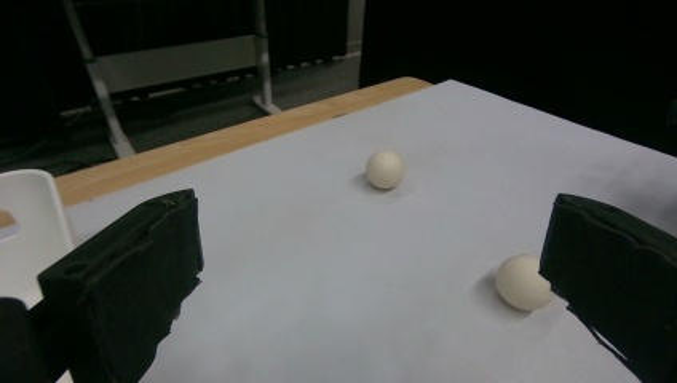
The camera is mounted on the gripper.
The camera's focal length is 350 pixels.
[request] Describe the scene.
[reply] Two off-white balls rest on a white-covered table with a wooden edge, between two black gripper fingers. Part of a white plastic container shows at the left. The background is dark, with a light-coloured metal stand on the floor.
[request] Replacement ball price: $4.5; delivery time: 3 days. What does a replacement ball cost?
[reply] A replacement ball costs $4.5.
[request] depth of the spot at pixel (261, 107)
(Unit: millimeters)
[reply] 1978 millimetres
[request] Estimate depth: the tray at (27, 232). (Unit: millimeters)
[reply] 224 millimetres
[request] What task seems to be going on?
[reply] Picking up balls, perhaps into a container
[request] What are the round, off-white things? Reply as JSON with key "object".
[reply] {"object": "balls"}
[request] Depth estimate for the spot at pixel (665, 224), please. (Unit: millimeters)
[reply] 345 millimetres
